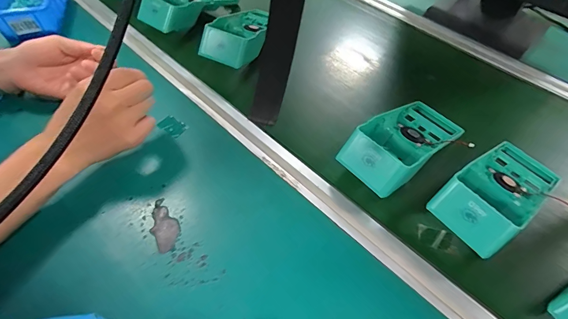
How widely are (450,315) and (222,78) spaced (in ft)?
1.462

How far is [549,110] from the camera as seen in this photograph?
1.747ft

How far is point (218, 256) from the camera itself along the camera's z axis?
343 millimetres

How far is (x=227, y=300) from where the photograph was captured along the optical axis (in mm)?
317

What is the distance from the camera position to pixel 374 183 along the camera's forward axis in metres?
0.378

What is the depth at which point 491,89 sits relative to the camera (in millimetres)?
571

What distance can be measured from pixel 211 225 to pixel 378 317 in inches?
7.67

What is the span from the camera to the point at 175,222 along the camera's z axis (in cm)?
36.5

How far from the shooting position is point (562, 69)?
0.587 meters

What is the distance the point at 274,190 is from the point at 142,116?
174 millimetres

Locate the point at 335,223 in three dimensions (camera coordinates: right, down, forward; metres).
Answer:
(0.059, 0.073, 0.377)

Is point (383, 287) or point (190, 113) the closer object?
point (383, 287)

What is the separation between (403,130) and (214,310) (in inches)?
12.55

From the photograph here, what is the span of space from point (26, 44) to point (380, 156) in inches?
18.29

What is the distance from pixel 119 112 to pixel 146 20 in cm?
31.3

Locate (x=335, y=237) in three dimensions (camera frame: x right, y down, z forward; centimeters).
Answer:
(5.8, 8.7, 36.6)

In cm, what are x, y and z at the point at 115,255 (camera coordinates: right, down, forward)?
(-17.5, 9.9, 34.1)

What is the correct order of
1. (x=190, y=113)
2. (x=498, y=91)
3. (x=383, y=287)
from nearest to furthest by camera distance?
(x=383, y=287), (x=190, y=113), (x=498, y=91)

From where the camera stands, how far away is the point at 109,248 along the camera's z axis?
0.345m

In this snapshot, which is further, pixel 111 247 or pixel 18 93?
pixel 18 93

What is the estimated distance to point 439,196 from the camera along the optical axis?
36.7cm

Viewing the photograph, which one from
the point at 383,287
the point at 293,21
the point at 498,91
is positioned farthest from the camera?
the point at 498,91

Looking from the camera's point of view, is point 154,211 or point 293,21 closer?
point 293,21
